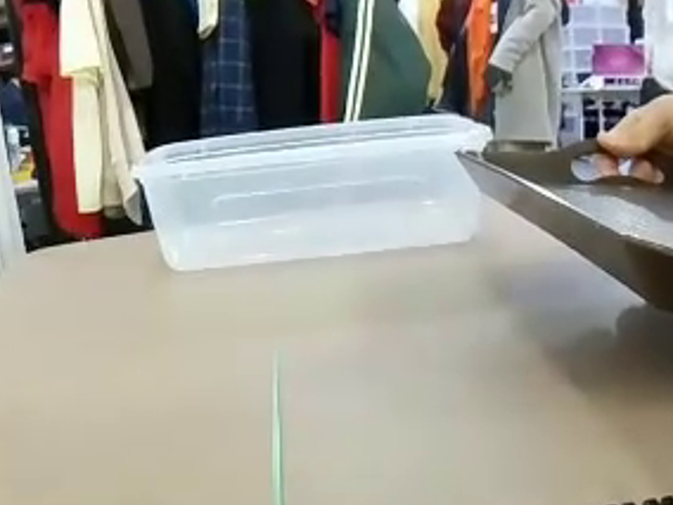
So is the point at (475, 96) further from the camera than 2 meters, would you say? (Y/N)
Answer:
Y
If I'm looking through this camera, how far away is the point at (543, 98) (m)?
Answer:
3.28 meters
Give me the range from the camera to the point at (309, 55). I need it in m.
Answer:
1.91 meters
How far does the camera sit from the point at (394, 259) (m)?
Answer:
0.76 meters
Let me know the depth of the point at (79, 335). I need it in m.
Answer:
0.62 meters
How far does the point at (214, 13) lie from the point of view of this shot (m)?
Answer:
1.88 meters
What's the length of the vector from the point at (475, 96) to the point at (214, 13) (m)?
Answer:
1.74 meters
